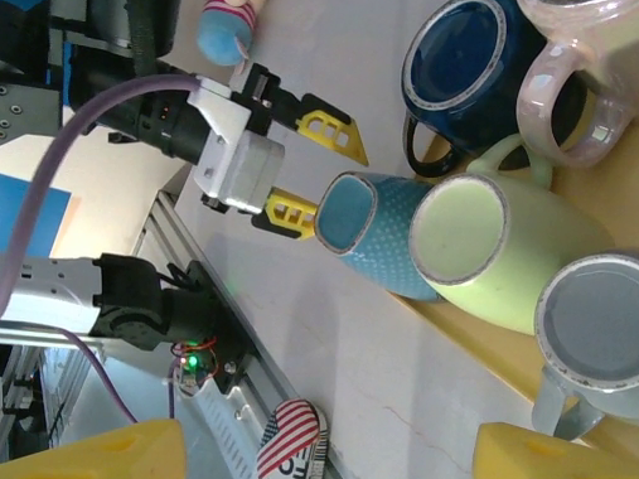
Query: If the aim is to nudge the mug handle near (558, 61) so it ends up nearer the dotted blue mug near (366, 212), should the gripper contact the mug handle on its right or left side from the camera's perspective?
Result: right
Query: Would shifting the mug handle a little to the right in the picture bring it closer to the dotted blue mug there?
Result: no
